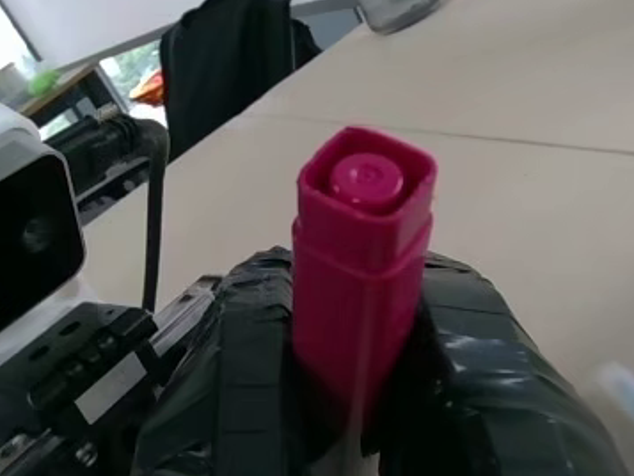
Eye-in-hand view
What's the length of the vector from the pink-ended pen located at 359,251 to the surface at 70,269?
Around 142 millimetres
Depth difference? the surface at 70,269 vs. the surface at 345,244.
Around 123 millimetres
Please tell me the depth of the pink-ended pen located at 359,251 as seen from the camera.
Around 61 millimetres
distance camera the surface at 50,384
Around 161 millimetres
So how far away from us is the surface at 34,475 in this picture?
Around 156 millimetres
Can you estimate how far the surface at 50,384 is from the surface at 169,404?
Around 110 millimetres
